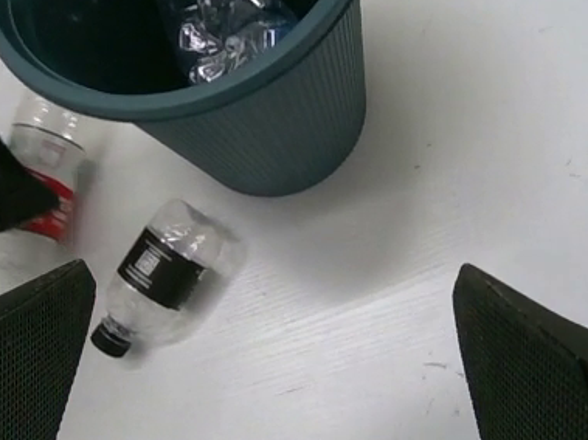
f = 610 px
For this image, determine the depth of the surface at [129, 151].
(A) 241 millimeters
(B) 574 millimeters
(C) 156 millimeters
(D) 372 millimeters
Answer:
B
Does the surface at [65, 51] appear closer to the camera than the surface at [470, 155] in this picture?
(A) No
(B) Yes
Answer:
B
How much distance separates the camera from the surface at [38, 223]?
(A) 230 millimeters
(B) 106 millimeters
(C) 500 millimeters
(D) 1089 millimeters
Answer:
C
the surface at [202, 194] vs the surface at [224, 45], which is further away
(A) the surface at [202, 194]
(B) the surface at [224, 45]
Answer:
A
